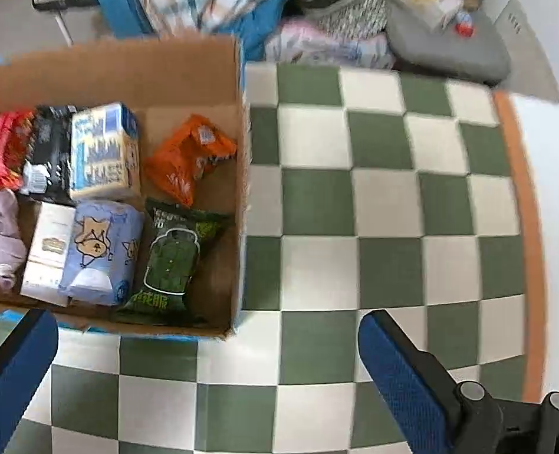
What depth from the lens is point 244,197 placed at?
24.7 cm

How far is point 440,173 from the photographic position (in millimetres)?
396

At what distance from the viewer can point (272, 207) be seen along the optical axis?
0.366 metres

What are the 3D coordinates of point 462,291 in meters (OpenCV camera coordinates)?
(0.207, 0.072, 0.368)

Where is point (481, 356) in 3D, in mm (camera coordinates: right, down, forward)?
(239, 147, 354)

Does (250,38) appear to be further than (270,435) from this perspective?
Yes

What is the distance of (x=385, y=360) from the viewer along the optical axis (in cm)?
10.1

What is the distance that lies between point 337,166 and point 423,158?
109 mm

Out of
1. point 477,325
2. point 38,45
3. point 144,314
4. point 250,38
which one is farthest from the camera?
point 38,45

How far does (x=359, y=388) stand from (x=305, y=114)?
11.63 inches

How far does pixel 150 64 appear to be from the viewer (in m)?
0.307

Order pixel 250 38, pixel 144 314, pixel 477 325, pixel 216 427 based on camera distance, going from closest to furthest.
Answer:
1. pixel 144 314
2. pixel 216 427
3. pixel 477 325
4. pixel 250 38

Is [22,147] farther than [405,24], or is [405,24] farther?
[405,24]

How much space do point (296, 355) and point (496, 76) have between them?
0.962m

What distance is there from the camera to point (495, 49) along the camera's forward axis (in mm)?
834

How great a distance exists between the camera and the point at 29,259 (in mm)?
301

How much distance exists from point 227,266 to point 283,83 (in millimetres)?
220

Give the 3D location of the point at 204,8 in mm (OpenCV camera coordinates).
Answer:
(-157, -516, 735)

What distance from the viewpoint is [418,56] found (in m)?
0.806

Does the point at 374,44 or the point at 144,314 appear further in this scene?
the point at 374,44

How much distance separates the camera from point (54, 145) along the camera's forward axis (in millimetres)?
328

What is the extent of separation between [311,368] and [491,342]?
0.220m

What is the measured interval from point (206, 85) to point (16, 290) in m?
0.298
